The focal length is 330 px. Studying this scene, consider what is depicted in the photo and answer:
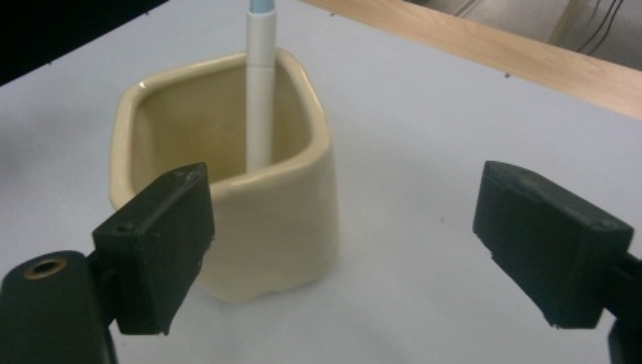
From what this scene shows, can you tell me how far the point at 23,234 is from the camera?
233 mm

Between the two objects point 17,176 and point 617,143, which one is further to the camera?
point 17,176

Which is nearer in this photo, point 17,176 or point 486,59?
point 17,176

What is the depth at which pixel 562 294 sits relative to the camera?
0.07m

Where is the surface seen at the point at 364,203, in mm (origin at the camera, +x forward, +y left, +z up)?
(229, -30, -15)

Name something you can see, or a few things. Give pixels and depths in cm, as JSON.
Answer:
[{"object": "white pen", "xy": [259, 91], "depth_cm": 15.1}, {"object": "cream square cup", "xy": [229, 199], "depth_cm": 11.9}]

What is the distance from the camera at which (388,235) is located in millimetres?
215

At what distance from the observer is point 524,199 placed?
3.07 inches

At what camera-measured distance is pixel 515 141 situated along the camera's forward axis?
0.25m

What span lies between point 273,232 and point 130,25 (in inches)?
15.60

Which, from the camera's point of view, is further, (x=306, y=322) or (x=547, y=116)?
(x=547, y=116)

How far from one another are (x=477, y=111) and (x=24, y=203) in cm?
36.3

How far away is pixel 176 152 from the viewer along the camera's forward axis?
0.17 metres

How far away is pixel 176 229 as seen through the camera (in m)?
0.07

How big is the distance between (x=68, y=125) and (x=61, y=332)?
1.067 feet

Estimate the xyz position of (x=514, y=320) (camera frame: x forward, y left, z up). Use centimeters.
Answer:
(18.2, -10.8, -7.7)

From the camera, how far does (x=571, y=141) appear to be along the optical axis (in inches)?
9.62

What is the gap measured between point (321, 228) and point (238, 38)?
0.29 m
